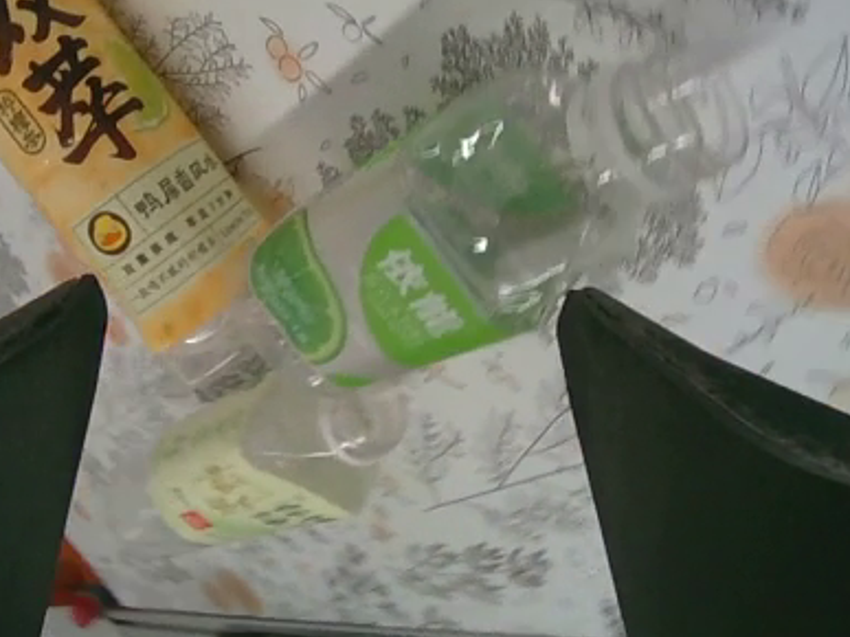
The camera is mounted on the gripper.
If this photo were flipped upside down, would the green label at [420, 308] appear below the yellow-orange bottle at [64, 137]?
No.
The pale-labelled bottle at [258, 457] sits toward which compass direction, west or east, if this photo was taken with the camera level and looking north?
West.
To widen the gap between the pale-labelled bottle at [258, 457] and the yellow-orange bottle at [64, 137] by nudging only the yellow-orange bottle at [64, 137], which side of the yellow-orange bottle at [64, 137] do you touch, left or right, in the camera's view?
Right.
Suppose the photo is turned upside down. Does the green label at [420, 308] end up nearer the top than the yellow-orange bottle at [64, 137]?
Yes.
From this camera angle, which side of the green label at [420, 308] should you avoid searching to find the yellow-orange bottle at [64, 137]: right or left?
Right.
